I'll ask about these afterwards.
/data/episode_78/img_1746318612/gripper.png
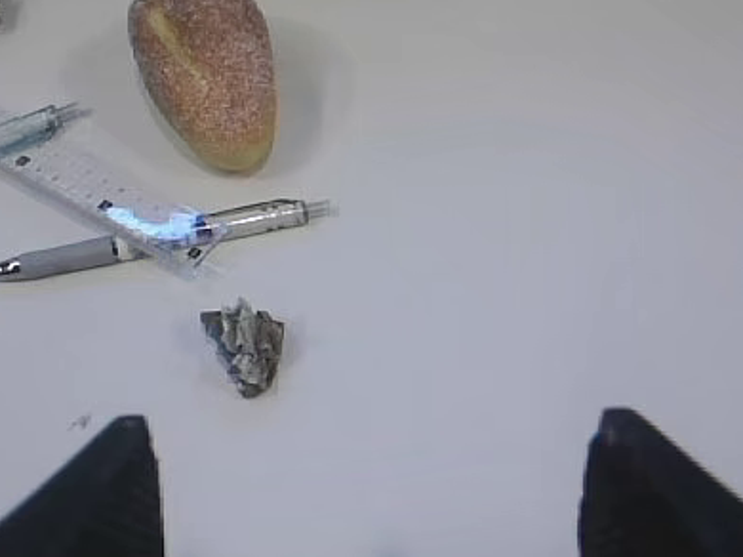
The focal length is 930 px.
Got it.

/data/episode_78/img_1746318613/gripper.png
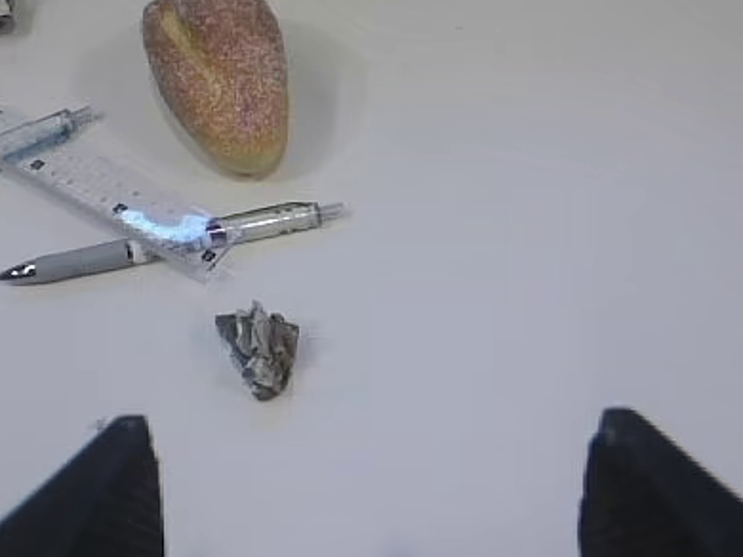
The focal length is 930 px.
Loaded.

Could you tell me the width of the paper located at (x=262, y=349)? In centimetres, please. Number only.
2.8
